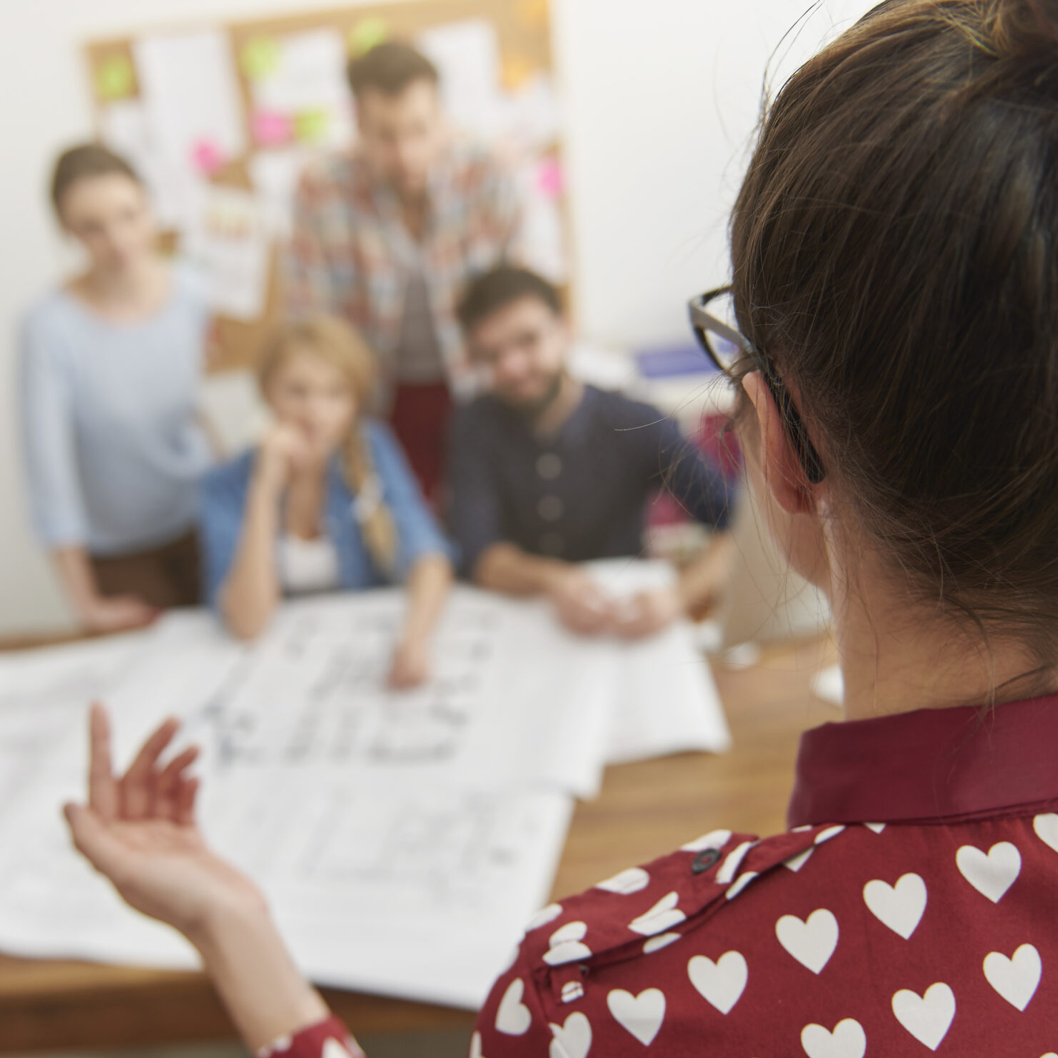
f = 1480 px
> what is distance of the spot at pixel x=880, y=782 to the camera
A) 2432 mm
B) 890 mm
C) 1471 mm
B
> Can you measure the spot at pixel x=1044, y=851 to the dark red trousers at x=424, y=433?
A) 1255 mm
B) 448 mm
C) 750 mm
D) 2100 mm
D
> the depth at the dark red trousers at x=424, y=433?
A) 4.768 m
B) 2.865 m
B
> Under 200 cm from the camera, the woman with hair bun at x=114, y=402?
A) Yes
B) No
B
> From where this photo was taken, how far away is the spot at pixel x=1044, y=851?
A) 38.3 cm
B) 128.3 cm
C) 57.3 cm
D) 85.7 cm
D
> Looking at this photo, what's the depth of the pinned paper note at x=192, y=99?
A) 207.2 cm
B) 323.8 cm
B
